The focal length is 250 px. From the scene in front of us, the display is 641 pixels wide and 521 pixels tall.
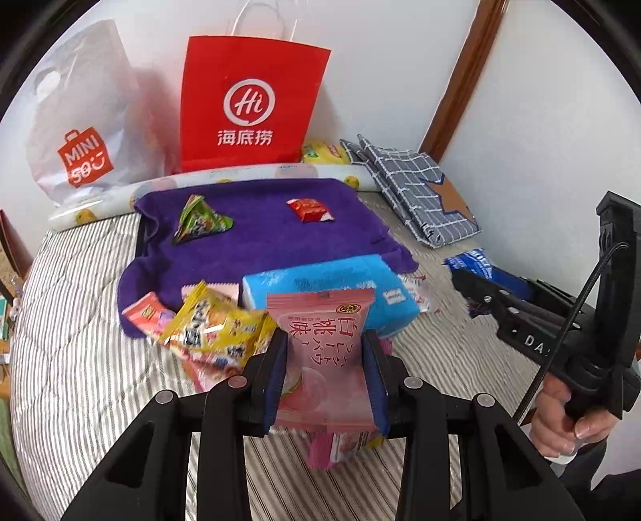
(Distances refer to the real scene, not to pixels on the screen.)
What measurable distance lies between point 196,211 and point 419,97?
2.101ft

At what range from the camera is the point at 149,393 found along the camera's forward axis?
158 mm

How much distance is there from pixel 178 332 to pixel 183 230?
0.534 ft

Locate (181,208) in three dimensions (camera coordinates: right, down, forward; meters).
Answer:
(-0.211, -0.096, 0.310)

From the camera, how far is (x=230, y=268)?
10.76 inches

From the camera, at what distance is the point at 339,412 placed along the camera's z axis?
10.2cm

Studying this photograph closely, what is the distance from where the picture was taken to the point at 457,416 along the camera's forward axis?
0.202ft

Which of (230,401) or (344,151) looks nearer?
(230,401)

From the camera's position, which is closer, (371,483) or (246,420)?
(246,420)

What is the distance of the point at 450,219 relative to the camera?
477mm

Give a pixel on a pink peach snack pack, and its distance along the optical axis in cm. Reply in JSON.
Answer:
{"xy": [323, 361], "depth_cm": 10.8}

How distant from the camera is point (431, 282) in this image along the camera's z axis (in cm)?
35.7

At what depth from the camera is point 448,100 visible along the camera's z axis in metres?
0.53

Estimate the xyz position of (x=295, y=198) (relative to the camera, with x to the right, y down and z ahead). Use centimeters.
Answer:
(-5.0, -12.3, 39.6)

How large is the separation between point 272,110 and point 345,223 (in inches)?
9.00

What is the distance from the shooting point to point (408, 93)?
0.50 metres

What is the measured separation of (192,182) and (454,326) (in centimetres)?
43.3

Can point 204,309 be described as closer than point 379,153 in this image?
Yes
